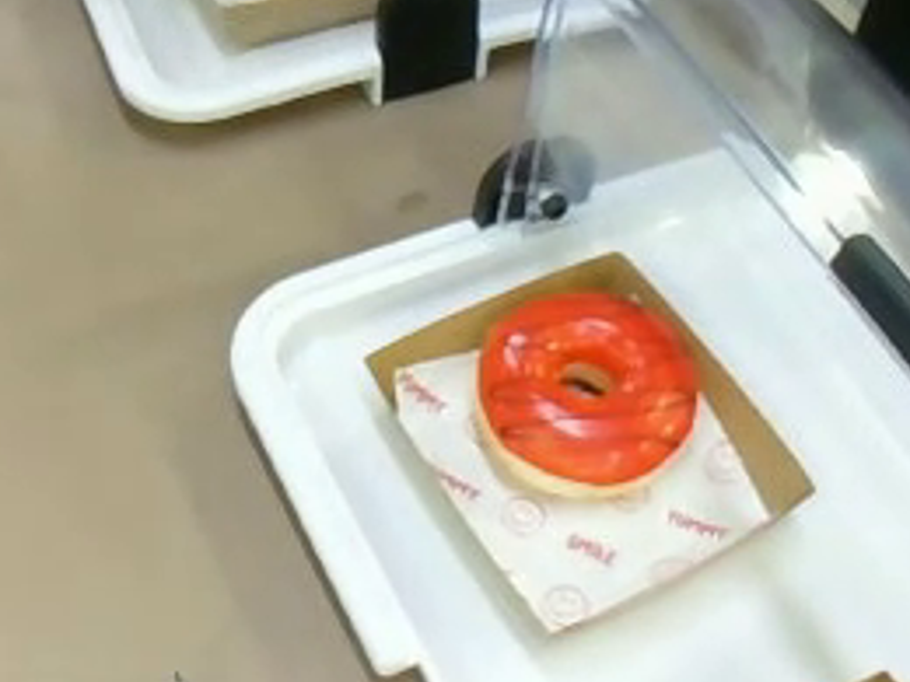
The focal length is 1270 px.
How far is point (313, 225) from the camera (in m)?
0.587
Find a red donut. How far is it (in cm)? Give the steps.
Position in the image: (582, 372)
Edges: (481, 395), (698, 395)
Size in pixels = 698 − 481 = 217 px
Physical size ≈ 8.8 cm
Depth = focal length × physical size / size in pixels = 1270 × 8.8 / 217 = 51.5 cm
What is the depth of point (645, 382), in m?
0.505
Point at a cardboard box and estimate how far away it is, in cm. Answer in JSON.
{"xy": [257, 15], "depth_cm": 63.0}
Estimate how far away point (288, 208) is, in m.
0.592
